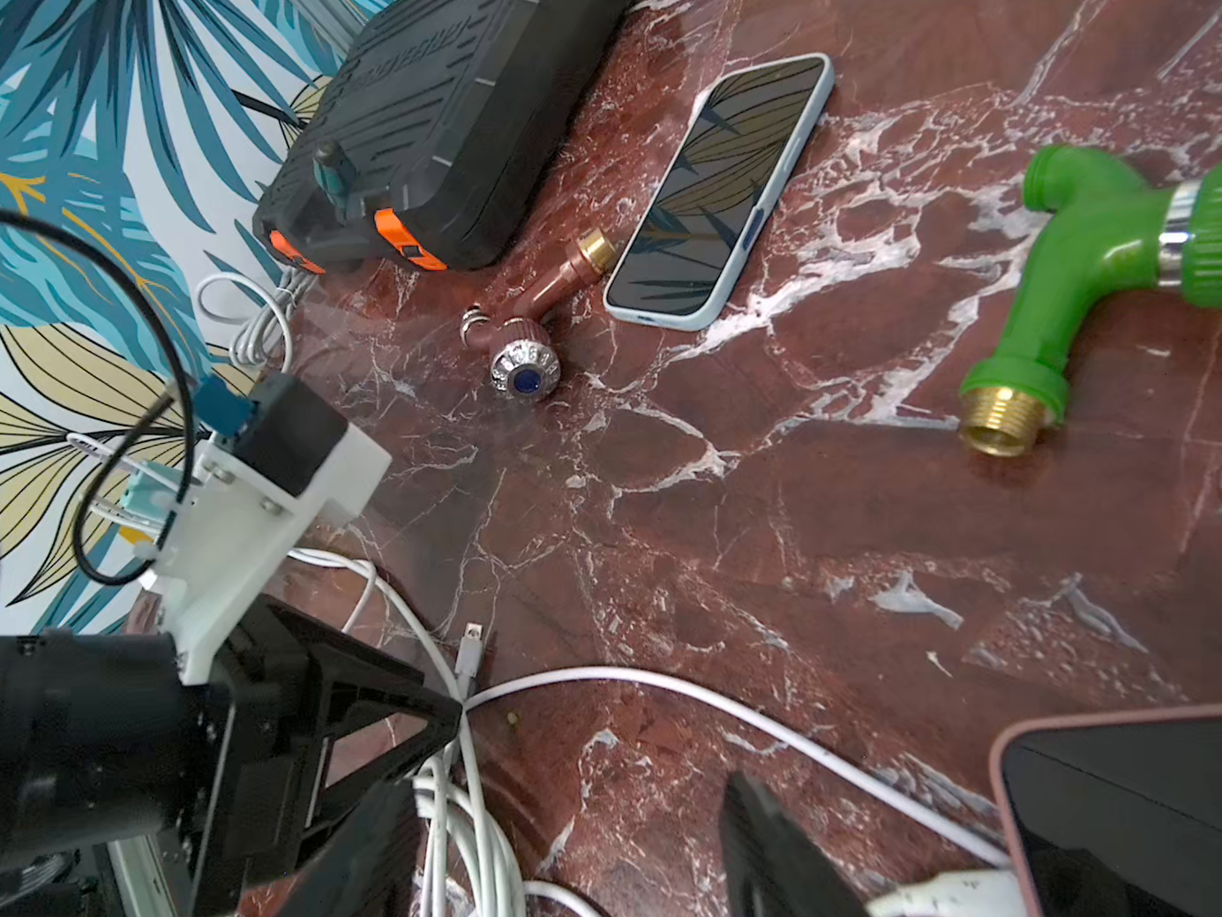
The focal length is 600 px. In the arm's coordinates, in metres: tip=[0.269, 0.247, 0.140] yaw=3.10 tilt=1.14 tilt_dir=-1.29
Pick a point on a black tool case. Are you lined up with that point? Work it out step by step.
Black tool case: pixel (453, 91)
Going straight down, the gripper lands at: (807, 852)
Gap right in the picture ~ -0.123 m
Gap up in the picture ~ 0.417 m
Picture right, in the arm's axes = (cos(yaw), sin(yaw)) = (cos(3.10), sin(3.10)) = (-0.999, 0.042)
Picture up, in the arm's axes = (-sin(yaw), cos(yaw)) = (-0.042, -0.999)
Move = gap right * picture right + gap up * picture up = -0.123 * (-0.999, 0.042) + 0.417 * (-0.042, -0.999) = (0.105, -0.422) m
Goal = tip + move = (0.269, 0.247) + (0.105, -0.422) = (0.374, -0.175) m
Length of the move = sqrt(0.105**2 + (-0.422)**2) = 0.435 m
Lined up (within 0.02 m)? 0.435 >= 0.02, so no
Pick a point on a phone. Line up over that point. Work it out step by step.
Phone: pixel (759, 109)
Going straight down, the gripper lands at: (807, 852)
Gap right in the picture ~ 0.049 m (measured parallel to the ground, though from here the point appears left of the landing spot)
Gap up in the picture ~ 0.314 m
Picture right, in the arm's axes = (cos(yaw), sin(yaw)) = (cos(3.10), sin(3.10)) = (-0.999, 0.042)
Picture up, in the arm's axes = (-sin(yaw), cos(yaw)) = (-0.042, -0.999)
Move = gap right * picture right + gap up * picture up = 0.049 * (-0.999, 0.042) + 0.314 * (-0.042, -0.999) = (-0.062, -0.312) m
Goal = tip + move = (0.269, 0.247) + (-0.062, -0.312) = (0.207, -0.065) m
Length of the move = sqrt((-0.062)**2 + (-0.312)**2) = 0.318 m
Already lined up (within 0.02 m)? 0.318 >= 0.02, so no
